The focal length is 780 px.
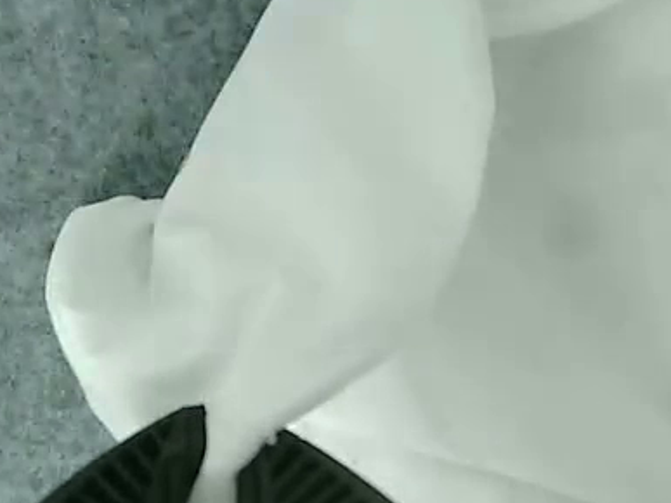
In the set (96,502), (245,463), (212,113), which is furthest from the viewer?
(212,113)

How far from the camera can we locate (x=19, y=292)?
175 millimetres

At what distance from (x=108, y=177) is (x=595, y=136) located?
0.334 feet

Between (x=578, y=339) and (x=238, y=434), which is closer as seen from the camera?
(x=238, y=434)

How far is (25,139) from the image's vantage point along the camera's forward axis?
17.2 centimetres

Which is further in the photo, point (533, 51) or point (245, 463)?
point (533, 51)

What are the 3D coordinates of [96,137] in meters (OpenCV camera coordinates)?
(-0.053, -0.025, 0.172)

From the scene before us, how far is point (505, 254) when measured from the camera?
160 millimetres

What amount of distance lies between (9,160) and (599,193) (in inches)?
4.95

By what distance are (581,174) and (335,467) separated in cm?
8.2

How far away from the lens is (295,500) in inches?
4.23

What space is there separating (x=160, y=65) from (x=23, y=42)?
0.102 ft

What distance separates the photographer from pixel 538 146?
160 millimetres

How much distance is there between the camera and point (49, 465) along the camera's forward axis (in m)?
0.178

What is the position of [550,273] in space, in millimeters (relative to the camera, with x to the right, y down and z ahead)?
(42, 4, 160)

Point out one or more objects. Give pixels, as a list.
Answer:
- white shirt [404, 224]

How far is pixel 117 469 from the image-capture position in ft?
0.349

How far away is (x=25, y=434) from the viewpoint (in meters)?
0.178
